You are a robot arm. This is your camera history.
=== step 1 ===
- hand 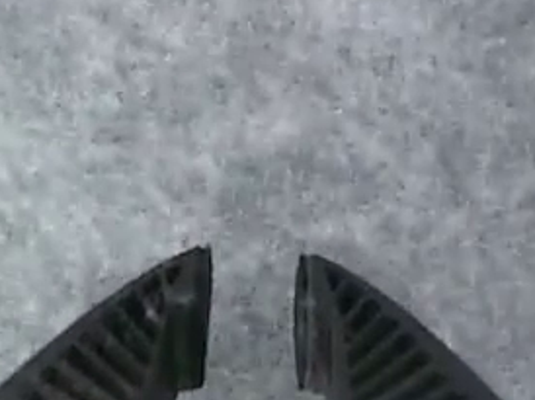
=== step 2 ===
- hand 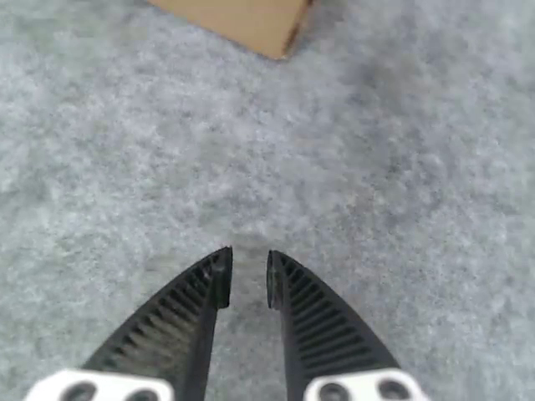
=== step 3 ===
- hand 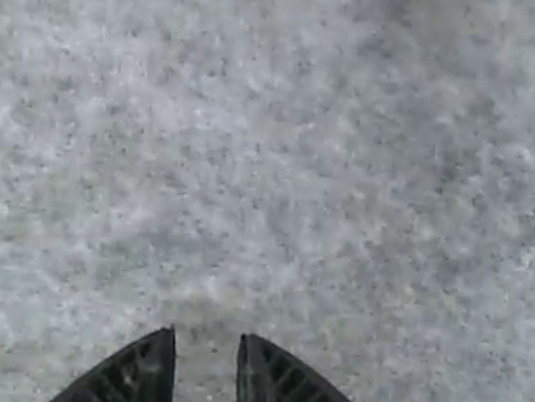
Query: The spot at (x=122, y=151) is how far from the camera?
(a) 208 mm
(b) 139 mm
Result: (b)
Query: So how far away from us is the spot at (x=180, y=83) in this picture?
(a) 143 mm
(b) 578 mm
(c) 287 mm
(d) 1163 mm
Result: (a)
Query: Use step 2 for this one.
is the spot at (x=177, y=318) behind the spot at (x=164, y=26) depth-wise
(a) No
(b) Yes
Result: (a)
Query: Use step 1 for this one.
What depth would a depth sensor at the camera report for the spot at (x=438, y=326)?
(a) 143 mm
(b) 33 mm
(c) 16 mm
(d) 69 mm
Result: (a)
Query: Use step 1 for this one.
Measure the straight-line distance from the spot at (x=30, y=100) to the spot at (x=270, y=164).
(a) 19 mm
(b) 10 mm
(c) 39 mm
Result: (c)
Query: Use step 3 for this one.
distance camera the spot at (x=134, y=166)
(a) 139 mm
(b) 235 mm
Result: (a)
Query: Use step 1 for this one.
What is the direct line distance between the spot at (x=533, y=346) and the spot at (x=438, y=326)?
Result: 16 mm.
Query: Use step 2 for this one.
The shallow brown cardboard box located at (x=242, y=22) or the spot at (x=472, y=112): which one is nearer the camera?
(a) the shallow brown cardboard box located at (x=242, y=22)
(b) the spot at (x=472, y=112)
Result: (a)
